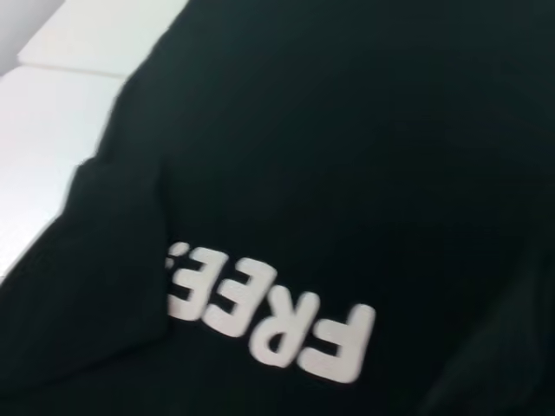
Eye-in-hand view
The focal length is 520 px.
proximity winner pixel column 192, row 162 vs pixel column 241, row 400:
Pixel column 241, row 400
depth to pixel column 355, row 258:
0.330 metres
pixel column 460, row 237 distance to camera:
0.312 metres
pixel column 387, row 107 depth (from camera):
0.397 metres
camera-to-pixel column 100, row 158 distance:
0.488 metres
